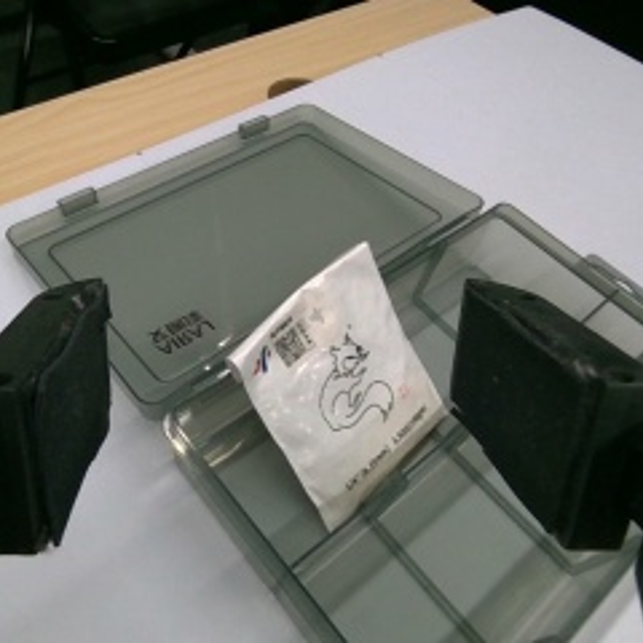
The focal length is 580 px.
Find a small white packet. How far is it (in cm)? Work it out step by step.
Location: (341, 384)
Edges: (292, 296), (395, 465)
Apparent size = √((395 − 292)² + (465 − 296)²) = 198 px
Real size ≈ 7.9 cm
Distance from the camera = focal length × real size / apparent size = 580 × 7.9 / 198 = 23.1 cm
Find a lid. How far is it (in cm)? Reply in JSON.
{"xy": [255, 242], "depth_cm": 29.4}
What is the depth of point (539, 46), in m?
0.454
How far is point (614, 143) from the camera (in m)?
0.388
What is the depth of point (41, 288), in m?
0.269
